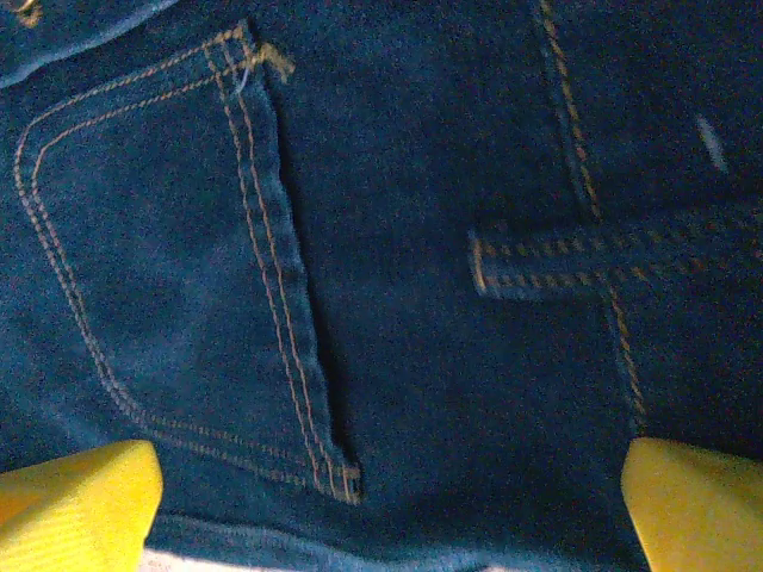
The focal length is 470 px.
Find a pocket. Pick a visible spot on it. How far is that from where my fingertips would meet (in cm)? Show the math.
Where the fingertips would meet: at (390, 464), depth ≈ 9.3 cm
Pocket: at (155, 201), depth ≈ 13.7 cm
Ahead = object depth − fingertip depth = 13.7 − 9.3 = 4.4 cm
Right of the fingertips ≈ -6.9 cm
Down from the fingertips ≈ -6.1 cm
Total distance = √(ahead² + right² + down²) = √(4.4² + (-6.9)² + (-6.1)²) = 10.2 cm
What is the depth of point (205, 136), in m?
0.123
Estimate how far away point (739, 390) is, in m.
0.084
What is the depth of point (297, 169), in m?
0.114
